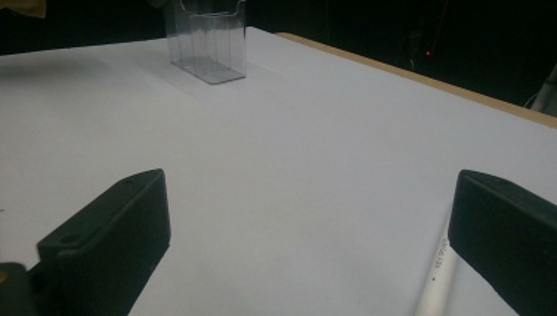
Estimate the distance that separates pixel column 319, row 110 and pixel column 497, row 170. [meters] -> about 0.188m
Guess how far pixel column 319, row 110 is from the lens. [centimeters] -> about 38.3cm
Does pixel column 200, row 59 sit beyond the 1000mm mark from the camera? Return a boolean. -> false
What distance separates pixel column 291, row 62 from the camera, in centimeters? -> about 53.4cm
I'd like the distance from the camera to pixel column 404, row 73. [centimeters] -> about 57.1cm
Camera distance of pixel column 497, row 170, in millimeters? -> about 288mm
